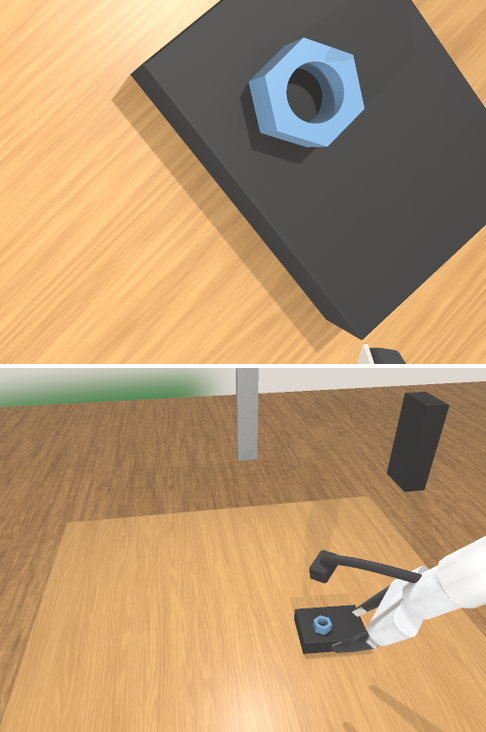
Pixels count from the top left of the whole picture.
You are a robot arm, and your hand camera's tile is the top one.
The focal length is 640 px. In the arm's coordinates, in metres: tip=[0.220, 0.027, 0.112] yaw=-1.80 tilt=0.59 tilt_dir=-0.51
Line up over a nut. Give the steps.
Nut: at (331, 82)
Spot straight below the gripper: (107, 263)
Gap right in the image ≈ 0.072 m
Gap up in the image ≈ 0.069 m
Image right, in the arm's axes = (cos(yaw), sin(yaw)) = (cos(-1.80), sin(-1.80)) = (-0.227, -0.974)
Image up, in the arm's axes = (-sin(yaw), cos(yaw)) = (0.974, -0.227)
Move = gap right × image right + gap up × image up = 0.072 × (-0.227, -0.974) + 0.069 × (0.974, -0.227) = (0.051, -0.086) m
Target = tip + move = (0.220, 0.027) + (0.051, -0.086) = (0.271, -0.059) m
Distance to move = √(0.051² + (-0.086)²) = 0.100 m
Already lined up (within 0.02 m)? 0.100 ≥ 0.02, so no
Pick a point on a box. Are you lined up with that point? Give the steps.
Box: at (371, 178)
Spot straight below the gripper: (107, 263)
Gap right in the image ≈ 0.093 m
Gap up in the image ≈ 0.035 m
Image right, in the arm's axes = (cos(yaw), sin(yaw)) = (cos(-1.80), sin(-1.80)) = (-0.227, -0.974)
Image up, in the arm's axes = (-sin(yaw), cos(yaw)) = (0.974, -0.227)
Move = gap right × image right + gap up × image up = 0.093 × (-0.227, -0.974) + 0.035 × (0.974, -0.227) = (0.013, -0.099) m
Target = tip + move = (0.220, 0.027) + (0.013, -0.099) = (0.233, -0.072) m
Distance to move = √(0.013² + (-0.099)²) = 0.100 m
Lined up (within 0.02 m)? 0.100 ≥ 0.02, so no
